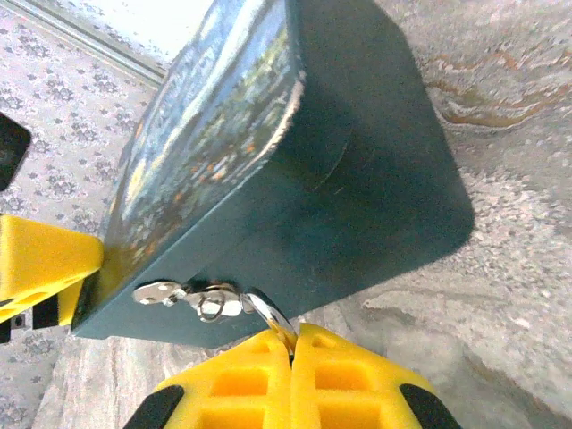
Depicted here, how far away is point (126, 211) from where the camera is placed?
0.507ft

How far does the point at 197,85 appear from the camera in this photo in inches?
5.07

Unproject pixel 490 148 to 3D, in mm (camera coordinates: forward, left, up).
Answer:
(111, -65, 21)

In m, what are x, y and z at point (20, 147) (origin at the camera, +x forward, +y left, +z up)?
(0.212, 0.164, 0.042)

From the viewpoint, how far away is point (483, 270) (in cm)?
10.0

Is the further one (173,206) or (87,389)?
(87,389)

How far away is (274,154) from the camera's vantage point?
0.07 metres

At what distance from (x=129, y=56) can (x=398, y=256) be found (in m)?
0.81

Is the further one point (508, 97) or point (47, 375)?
point (47, 375)

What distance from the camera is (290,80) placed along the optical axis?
0.07 m

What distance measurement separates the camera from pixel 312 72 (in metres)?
0.07

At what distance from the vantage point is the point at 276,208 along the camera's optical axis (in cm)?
8.0

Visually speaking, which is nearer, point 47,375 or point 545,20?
point 545,20

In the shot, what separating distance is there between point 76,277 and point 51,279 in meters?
0.01

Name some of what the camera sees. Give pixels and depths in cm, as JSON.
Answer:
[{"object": "box", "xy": [375, 179], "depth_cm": 7.7}, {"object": "padlock", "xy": [213, 302], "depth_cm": 12.1}, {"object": "key", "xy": [268, 313], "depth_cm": 9.0}, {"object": "table", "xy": [500, 107], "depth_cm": 11.3}]

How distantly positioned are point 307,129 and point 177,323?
0.387 ft

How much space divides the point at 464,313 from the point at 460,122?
0.07 metres

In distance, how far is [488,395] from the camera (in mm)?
89
